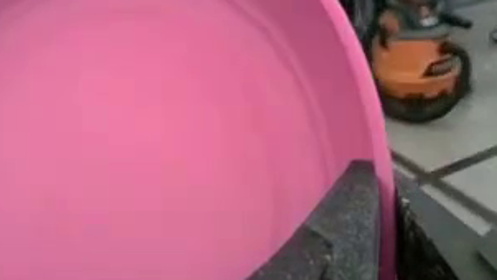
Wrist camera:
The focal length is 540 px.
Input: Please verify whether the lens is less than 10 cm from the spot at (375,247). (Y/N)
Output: Y
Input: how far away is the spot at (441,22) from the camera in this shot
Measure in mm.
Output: 2757 mm
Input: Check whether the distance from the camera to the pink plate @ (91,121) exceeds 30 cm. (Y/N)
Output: N
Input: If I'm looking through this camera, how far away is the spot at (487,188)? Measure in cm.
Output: 200.8 cm
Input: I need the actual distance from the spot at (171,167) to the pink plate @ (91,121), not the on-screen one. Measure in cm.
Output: 2.8 cm
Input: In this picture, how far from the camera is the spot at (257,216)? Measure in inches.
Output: 5.3 in
